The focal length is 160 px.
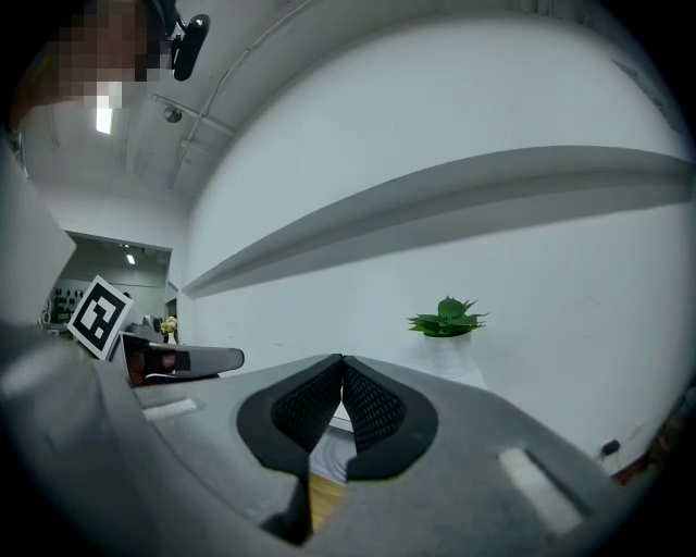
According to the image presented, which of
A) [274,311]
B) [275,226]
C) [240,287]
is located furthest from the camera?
[240,287]

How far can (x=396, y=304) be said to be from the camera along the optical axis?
508mm

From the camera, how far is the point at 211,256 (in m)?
1.026

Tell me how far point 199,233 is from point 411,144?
2.000m

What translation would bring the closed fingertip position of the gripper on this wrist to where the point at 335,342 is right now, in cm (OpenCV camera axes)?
(-3.2, 20.2, 50.4)

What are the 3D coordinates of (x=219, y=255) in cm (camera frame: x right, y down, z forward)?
(-83.5, -14.1, 92.6)

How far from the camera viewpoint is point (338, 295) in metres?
0.620

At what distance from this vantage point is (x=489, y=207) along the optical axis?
14.92 inches

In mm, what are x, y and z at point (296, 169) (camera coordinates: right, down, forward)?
(-200, -437, 586)

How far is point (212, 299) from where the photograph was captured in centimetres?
136.2

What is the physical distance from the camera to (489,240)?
1.243 ft

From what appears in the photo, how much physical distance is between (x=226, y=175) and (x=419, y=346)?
1813 mm

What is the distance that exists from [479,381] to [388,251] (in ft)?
1.419

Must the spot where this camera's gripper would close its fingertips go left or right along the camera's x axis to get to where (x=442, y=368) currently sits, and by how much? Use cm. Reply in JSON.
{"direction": "right", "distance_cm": 20.4}

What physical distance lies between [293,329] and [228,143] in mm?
2328

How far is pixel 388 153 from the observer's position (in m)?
0.390

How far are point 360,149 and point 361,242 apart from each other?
311 mm

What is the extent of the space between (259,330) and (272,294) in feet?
0.838

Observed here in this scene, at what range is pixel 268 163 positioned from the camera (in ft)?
2.384

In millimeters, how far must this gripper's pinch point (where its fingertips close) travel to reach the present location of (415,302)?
434

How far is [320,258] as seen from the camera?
0.682 m

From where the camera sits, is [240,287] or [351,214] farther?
[240,287]

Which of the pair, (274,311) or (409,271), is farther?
(274,311)

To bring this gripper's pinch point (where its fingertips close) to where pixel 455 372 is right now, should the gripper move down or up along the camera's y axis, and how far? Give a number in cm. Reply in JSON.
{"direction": "down", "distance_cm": 14.2}

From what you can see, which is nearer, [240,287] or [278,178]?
[278,178]

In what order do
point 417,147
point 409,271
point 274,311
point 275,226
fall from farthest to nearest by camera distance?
point 274,311 → point 275,226 → point 409,271 → point 417,147

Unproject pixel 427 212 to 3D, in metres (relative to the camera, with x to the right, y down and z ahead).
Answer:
(0.265, -0.205, 0.478)
